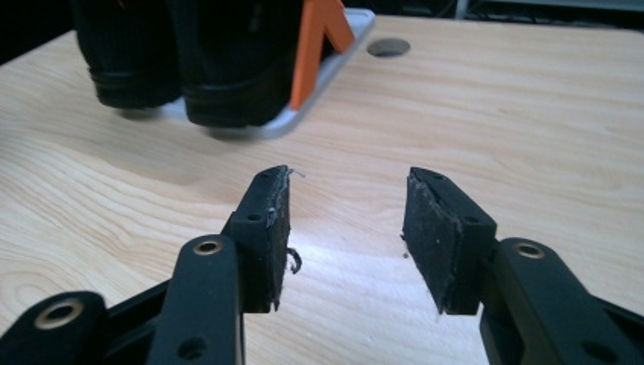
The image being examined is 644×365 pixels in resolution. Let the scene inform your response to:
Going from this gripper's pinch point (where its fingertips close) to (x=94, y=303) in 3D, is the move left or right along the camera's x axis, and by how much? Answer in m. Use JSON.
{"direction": "left", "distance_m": 0.049}

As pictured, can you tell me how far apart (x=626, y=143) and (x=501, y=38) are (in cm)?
18.0

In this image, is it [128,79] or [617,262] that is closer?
[617,262]

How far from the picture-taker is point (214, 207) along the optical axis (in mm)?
248

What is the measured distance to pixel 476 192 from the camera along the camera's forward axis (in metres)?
0.229

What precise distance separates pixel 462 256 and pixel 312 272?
13.8cm

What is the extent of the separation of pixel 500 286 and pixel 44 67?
621 millimetres

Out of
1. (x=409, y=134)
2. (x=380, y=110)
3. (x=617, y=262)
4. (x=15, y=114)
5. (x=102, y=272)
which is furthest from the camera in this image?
(x=15, y=114)

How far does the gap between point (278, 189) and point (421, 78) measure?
283 millimetres

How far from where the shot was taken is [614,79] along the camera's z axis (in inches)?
11.55

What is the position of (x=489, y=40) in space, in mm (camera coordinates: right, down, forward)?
(187, -158, 365)

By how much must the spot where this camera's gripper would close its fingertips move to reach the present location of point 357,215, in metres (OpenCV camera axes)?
(0.016, 0.016, 0.116)

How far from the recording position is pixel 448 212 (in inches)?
3.14

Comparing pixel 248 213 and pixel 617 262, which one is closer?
pixel 248 213

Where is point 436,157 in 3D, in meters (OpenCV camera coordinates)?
(0.089, -0.019, 0.256)

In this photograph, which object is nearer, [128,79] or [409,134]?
[409,134]

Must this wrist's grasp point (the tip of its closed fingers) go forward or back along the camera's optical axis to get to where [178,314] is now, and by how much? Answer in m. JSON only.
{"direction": "back", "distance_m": 0.059}

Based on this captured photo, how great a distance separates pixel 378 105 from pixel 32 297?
0.299m

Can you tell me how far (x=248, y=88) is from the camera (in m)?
0.263

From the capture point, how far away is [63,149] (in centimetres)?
32.6

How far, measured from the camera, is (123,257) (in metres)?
0.228

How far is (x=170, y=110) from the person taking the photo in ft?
1.092

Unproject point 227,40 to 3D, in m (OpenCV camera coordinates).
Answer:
(-0.075, -0.113, 0.261)

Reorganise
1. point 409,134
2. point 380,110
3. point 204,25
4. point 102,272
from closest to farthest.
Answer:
point 102,272, point 204,25, point 409,134, point 380,110

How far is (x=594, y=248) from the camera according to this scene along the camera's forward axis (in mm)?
191

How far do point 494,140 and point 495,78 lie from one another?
92mm

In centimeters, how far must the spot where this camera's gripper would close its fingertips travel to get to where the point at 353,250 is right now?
10.5
